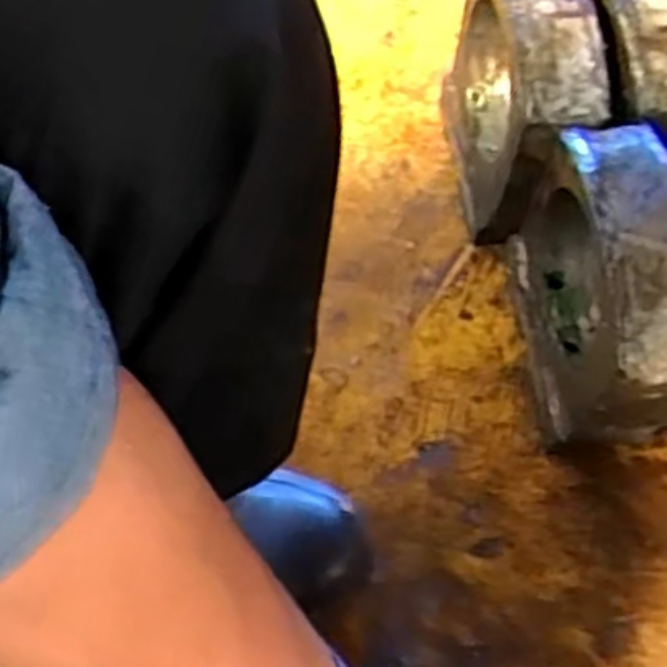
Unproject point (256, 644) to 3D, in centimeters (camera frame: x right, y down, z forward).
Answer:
(-2.6, 10.6, 34.0)

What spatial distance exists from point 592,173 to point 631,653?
1.032 feet

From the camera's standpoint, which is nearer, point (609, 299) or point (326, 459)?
point (609, 299)

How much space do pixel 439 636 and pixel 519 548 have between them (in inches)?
3.25

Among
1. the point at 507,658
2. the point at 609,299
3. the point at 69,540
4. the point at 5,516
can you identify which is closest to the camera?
the point at 5,516

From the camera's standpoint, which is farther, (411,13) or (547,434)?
(411,13)

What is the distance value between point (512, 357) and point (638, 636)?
0.686ft

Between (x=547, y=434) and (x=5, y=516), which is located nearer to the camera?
(x=5, y=516)

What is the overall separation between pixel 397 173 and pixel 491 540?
0.301m

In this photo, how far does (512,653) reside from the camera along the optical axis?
0.658 metres

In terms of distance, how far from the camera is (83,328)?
0.241 metres

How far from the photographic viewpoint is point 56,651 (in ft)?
0.991

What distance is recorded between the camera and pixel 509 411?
0.725 metres

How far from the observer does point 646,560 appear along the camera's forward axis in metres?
0.682

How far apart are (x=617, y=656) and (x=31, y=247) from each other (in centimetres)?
54.6

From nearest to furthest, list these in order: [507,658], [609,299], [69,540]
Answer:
[69,540] < [609,299] < [507,658]

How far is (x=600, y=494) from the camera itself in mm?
701

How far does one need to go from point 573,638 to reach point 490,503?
102mm

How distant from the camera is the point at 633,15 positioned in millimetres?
628

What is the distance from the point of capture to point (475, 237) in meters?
0.769

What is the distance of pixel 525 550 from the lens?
68.6 centimetres

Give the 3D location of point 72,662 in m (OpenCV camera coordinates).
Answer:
(-0.082, 0.103, 0.310)

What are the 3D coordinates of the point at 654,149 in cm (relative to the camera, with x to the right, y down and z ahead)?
(19.6, -11.2, 59.5)
